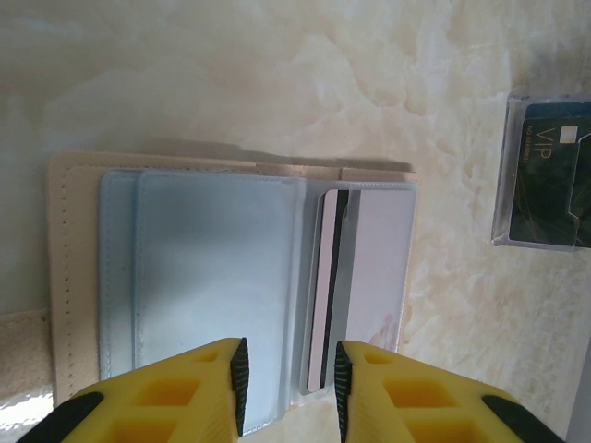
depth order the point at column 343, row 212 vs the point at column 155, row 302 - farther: the point at column 343, row 212
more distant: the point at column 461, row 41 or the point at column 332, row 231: the point at column 461, row 41
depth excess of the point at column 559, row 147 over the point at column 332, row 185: 10.4 centimetres
